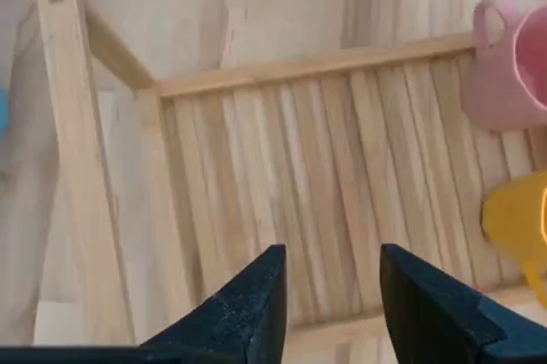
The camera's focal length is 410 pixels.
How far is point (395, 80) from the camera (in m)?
0.39
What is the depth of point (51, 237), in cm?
35.9
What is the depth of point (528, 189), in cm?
31.3
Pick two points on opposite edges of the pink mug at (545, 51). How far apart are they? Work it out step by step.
True size ~ 8.8 cm
Opposite edges: (545, 4), (545, 123)
Size in the image = 123 - 4 = 119 px
